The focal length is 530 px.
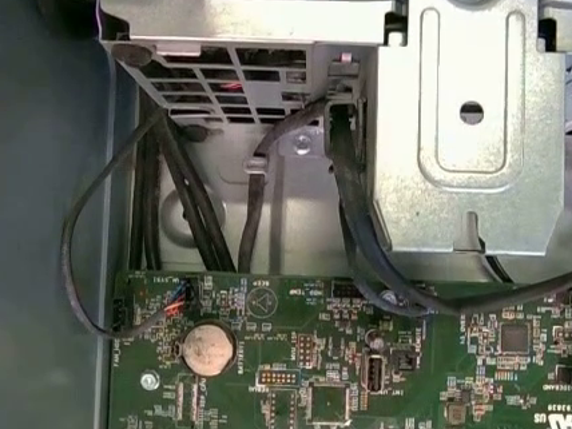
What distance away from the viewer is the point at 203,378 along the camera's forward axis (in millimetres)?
211

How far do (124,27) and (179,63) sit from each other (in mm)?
19

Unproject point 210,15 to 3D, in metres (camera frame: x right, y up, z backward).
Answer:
(-0.019, 0.051, -0.141)

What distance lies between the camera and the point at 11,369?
0.147 m

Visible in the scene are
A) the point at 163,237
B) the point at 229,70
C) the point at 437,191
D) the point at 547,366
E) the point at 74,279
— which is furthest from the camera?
the point at 163,237

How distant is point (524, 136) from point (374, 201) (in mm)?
41

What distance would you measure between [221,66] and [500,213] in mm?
89

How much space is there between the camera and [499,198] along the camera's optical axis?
5.18 inches

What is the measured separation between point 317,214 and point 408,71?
10.3 centimetres

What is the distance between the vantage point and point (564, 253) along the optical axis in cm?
22.2

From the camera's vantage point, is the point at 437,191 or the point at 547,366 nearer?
the point at 437,191

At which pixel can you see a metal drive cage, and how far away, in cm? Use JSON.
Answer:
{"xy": [467, 79], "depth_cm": 13.4}

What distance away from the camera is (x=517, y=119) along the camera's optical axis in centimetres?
13.3

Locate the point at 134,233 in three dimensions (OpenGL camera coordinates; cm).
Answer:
(-6.6, -0.8, -23.2)

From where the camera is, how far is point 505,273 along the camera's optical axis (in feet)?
0.696

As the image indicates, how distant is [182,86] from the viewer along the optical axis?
18.0cm

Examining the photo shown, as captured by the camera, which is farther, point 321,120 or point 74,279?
point 321,120

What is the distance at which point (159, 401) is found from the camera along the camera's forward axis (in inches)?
8.31
